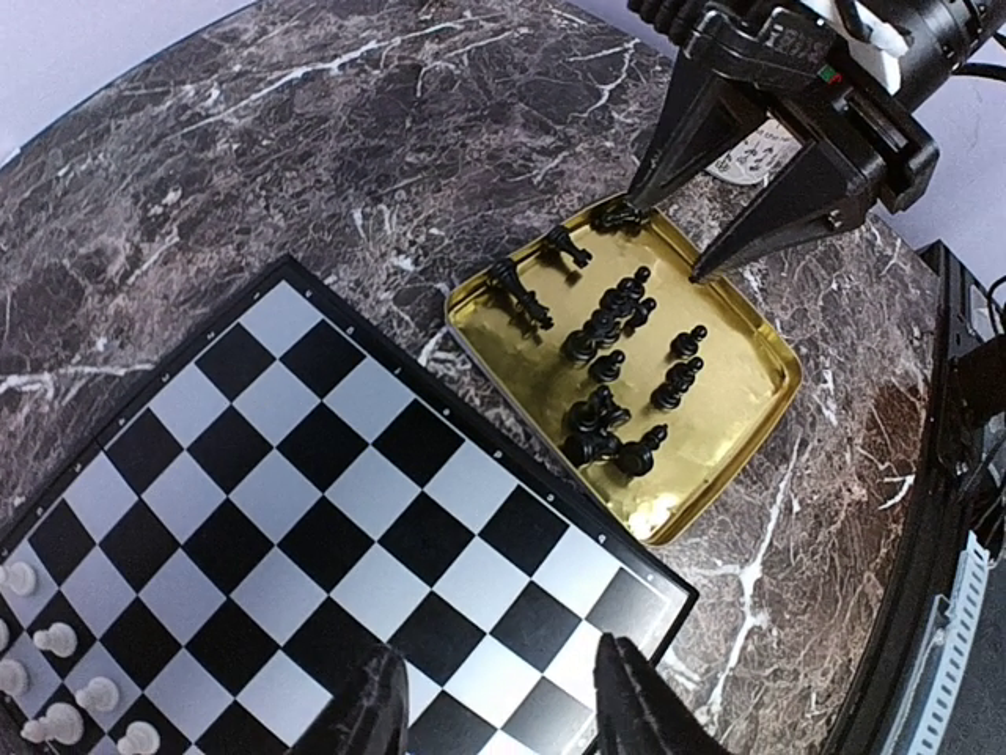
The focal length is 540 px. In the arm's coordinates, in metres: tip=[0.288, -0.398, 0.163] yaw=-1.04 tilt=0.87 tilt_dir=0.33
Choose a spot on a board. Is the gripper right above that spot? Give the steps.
Board: pixel (291, 504)
Where the gripper would land: (429, 636)
Offset right in the image ≈ -0.063 m
Offset up in the image ≈ 0.055 m
Image right, in the arm's axes = (cos(yaw), sin(yaw)) = (cos(-1.04), sin(-1.04)) = (0.506, -0.862)
Image up, in the arm's axes = (-sin(yaw), cos(yaw)) = (0.862, 0.506)
Move = offset right * image right + offset up * image up = -0.063 * (0.506, -0.862) + 0.055 * (0.862, 0.506) = (0.016, 0.082) m
Goal = tip + move = (0.288, -0.398) + (0.016, 0.082) = (0.304, -0.316) m
Length of the move = sqrt(0.016^2 + 0.082^2) = 0.084 m
Lined up (within 0.02 m)? 0.084 >= 0.02, so no
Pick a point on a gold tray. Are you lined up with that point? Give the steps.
Gold tray: pixel (739, 397)
Where the gripper would land: (429, 636)
Offset right in the image ≈ 0.186 m
Offset up in the image ≈ 0.127 m
Image right, in the arm's axes = (cos(yaw), sin(yaw)) = (cos(-1.04), sin(-1.04)) = (0.506, -0.862)
Image up, in the arm's axes = (-sin(yaw), cos(yaw)) = (0.862, 0.506)
Move = offset right * image right + offset up * image up = 0.186 * (0.506, -0.862) + 0.127 * (0.862, 0.506) = (0.204, -0.096) m
Goal = tip + move = (0.288, -0.398) + (0.204, -0.096) = (0.492, -0.494) m
Length of the move = sqrt(0.204^2 + (-0.096)^2) = 0.225 m
Lined up (within 0.02 m)? 0.225 >= 0.02, so no
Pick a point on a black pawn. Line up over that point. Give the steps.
Black pawn: pixel (605, 368)
Where the gripper would land: (429, 636)
Offset right in the image ≈ 0.093 m
Offset up in the image ≈ 0.136 m
Image right, in the arm's axes = (cos(yaw), sin(yaw)) = (cos(-1.04), sin(-1.04)) = (0.506, -0.862)
Image up, in the arm's axes = (-sin(yaw), cos(yaw)) = (0.862, 0.506)
Move = offset right * image right + offset up * image up = 0.093 * (0.506, -0.862) + 0.136 * (0.862, 0.506) = (0.164, -0.011) m
Goal = tip + move = (0.288, -0.398) + (0.164, -0.011) = (0.452, -0.409) m
Length of the move = sqrt(0.164^2 + (-0.011)^2) = 0.164 m
Lined up before moving (within 0.02 m)? 0.164 >= 0.02, so no
